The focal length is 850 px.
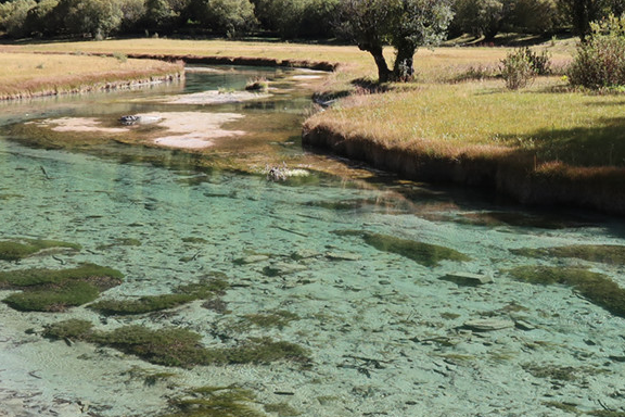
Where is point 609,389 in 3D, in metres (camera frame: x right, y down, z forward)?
(4.66, 2.83, 12.99)

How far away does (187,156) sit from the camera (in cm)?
3688

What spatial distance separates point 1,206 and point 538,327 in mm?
17967

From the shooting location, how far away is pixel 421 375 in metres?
13.7

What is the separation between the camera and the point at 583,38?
172ft

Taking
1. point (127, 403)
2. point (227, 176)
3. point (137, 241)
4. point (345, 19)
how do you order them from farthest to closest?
point (345, 19) > point (227, 176) > point (137, 241) > point (127, 403)

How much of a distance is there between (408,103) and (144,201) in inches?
791

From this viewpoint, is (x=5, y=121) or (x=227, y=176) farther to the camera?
(x=5, y=121)

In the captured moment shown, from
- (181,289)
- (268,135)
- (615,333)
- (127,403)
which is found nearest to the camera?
(127,403)

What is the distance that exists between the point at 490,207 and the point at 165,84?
5239 cm

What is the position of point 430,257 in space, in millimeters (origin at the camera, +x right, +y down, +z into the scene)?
(2923, 1217, 20715)

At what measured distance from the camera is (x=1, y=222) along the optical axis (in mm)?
24758

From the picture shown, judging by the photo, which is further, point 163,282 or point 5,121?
point 5,121

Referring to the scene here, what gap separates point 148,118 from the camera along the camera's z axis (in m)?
49.0

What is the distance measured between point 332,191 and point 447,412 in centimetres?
1719

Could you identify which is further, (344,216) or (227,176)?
(227,176)

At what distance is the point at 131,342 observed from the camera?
15.2 meters

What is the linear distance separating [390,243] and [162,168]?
14761 millimetres

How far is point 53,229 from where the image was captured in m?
23.9

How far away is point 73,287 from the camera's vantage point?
1849cm

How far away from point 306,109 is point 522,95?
47.6ft

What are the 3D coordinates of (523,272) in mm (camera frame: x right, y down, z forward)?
(4923, 1475, 19400)

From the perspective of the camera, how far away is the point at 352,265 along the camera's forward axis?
20.0m
